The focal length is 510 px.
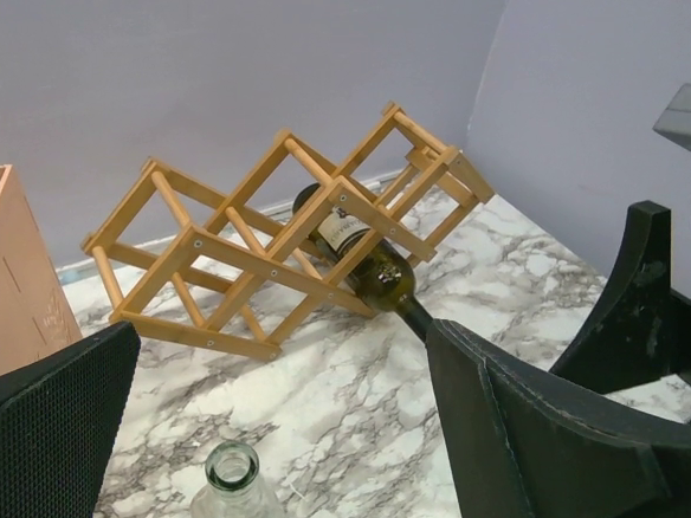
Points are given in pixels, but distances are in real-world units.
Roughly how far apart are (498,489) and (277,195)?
77.8cm

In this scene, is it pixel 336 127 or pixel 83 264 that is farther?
pixel 336 127

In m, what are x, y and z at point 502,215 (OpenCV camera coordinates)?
(0.265, -0.073, 0.897)

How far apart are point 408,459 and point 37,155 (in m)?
0.559

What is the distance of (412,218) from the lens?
0.865 metres

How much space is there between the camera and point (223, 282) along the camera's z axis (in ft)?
2.165

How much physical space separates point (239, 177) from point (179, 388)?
13.36 inches

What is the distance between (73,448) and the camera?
4.03 inches

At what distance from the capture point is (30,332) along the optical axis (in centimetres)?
43.1

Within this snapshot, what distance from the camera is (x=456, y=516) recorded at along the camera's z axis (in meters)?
0.521

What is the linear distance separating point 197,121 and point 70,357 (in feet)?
2.063

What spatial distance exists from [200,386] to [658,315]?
475 millimetres

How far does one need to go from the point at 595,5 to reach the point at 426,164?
1.141 ft

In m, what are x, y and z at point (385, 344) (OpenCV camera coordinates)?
(0.050, 0.111, 0.670)

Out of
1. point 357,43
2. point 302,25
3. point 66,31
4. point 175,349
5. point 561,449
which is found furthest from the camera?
point 357,43

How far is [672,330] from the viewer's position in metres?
0.283

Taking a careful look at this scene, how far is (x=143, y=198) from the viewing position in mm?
512

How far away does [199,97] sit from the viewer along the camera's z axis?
66.0 cm

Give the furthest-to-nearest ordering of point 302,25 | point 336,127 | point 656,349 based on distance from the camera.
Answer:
point 336,127 → point 302,25 → point 656,349

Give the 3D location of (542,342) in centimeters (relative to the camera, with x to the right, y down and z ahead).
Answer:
(26.1, 11.2, 70.2)

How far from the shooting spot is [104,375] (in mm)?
119

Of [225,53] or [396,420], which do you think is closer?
[396,420]

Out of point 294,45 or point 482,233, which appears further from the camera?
point 482,233
